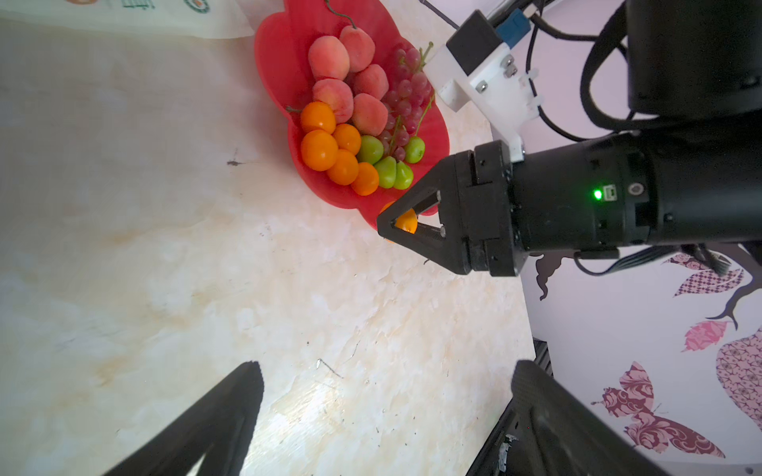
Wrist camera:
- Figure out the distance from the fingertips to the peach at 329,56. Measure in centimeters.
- About 26.9 cm.
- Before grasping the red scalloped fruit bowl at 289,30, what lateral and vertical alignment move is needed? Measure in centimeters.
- Left by 7.9 cm, up by 12.6 cm.
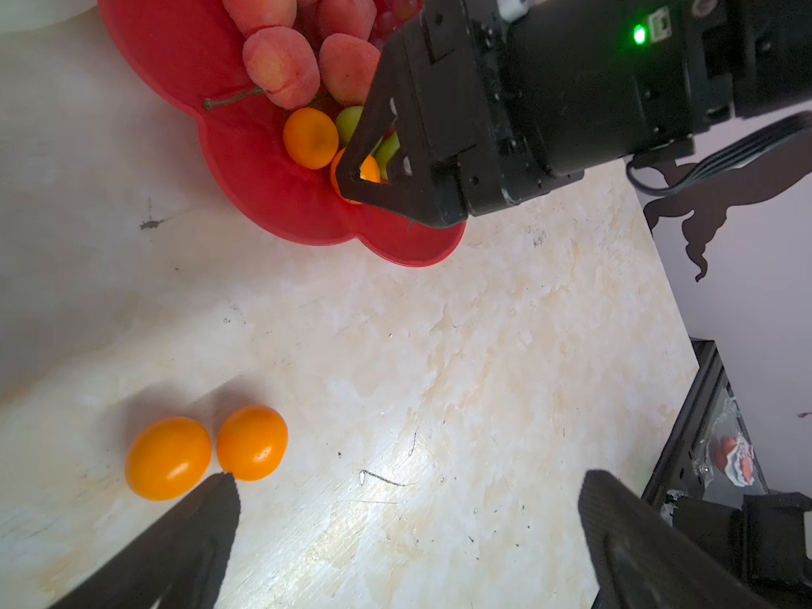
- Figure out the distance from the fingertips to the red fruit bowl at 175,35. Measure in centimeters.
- About 22.1 cm.
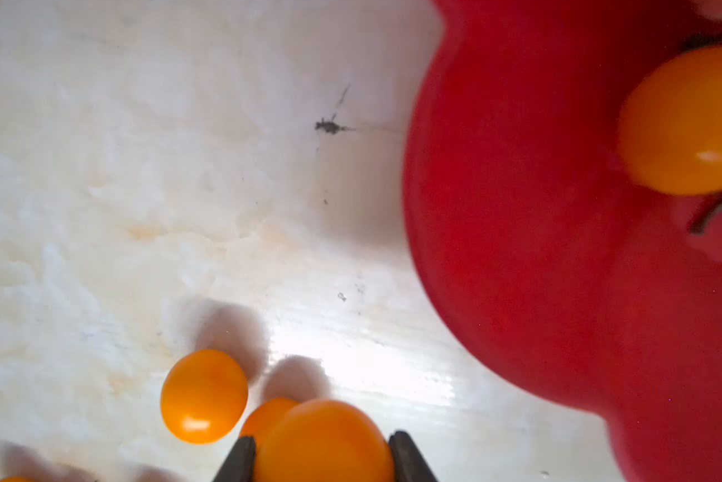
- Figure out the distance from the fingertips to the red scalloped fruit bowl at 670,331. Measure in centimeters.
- About 10.1 cm.
